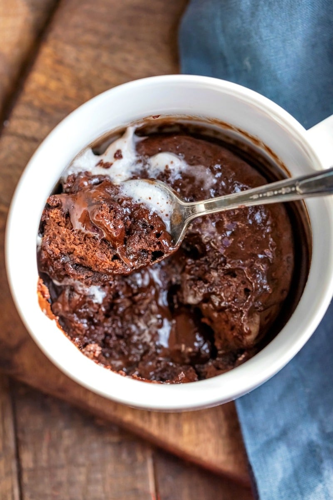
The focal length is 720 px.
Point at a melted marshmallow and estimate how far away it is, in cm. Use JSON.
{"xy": [125, 161], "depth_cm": 19.4}
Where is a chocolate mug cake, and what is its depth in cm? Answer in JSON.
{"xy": [171, 290], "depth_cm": 20.7}
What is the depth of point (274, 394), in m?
0.220
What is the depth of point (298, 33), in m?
0.209
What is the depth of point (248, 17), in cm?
21.1
